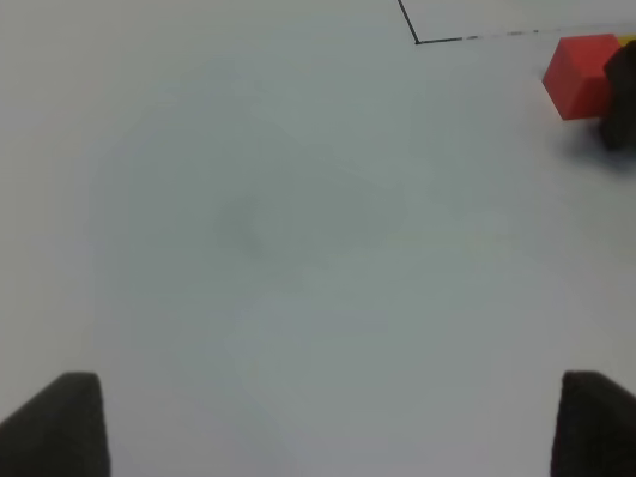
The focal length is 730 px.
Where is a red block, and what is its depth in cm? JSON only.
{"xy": [576, 82], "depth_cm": 48.8}
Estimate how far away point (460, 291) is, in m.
0.412
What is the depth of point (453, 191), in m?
0.455
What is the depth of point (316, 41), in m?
0.535
